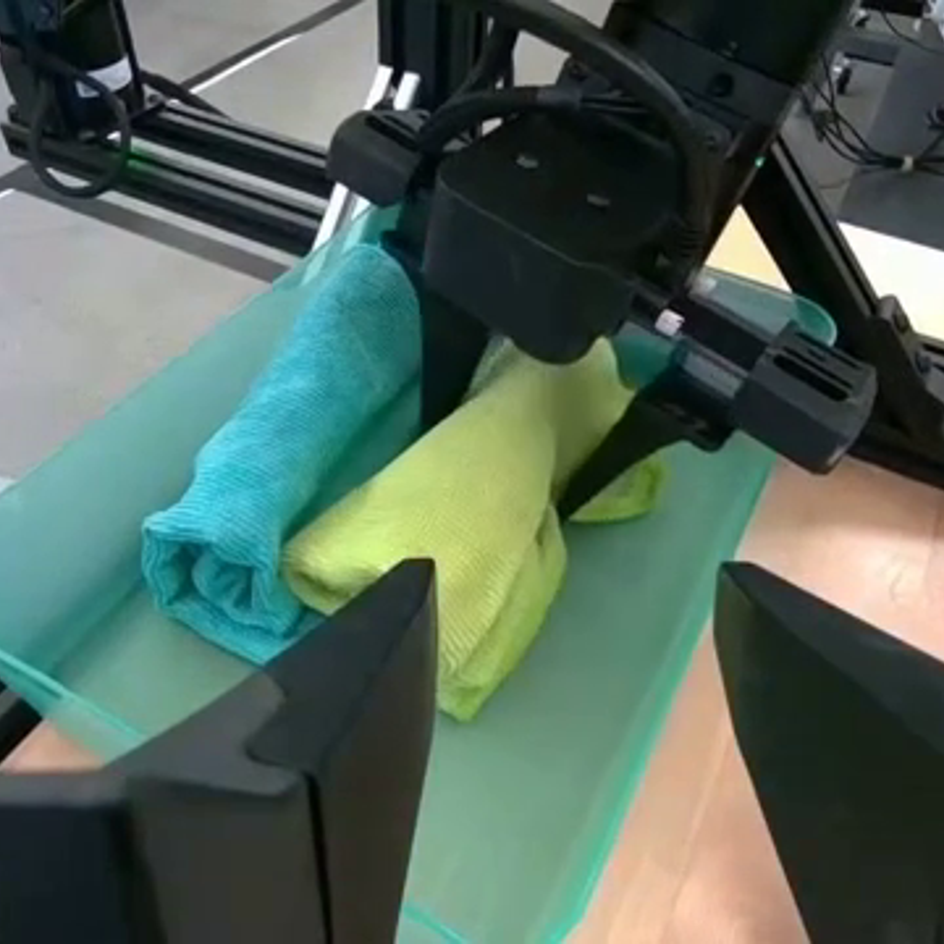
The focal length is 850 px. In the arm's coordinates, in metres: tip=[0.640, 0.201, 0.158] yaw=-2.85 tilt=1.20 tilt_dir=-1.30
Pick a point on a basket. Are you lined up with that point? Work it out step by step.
Basket: pixel (38, 604)
Going straight down, the gripper lands: below the picture
Offset right in the picture: about -0.135 m
Offset up in the picture: about 0.091 m
Picture right, in the arm's axes = (cos(yaw), sin(yaw)) = (cos(-2.85), sin(-2.85)) = (-0.958, -0.287)
Picture up, in the arm's axes = (-sin(yaw), cos(yaw)) = (0.287, -0.958)
Move = offset right * picture right + offset up * picture up = -0.135 * (-0.958, -0.287) + 0.091 * (0.287, -0.958) = (0.155, -0.048) m
Goal = tip + move = (0.640, 0.201) + (0.155, -0.048) = (0.795, 0.153) m
Distance to move = sqrt(0.155^2 + (-0.048)^2) = 0.162 m
Lined up (within 0.02 m)? 0.162 >= 0.02, so no
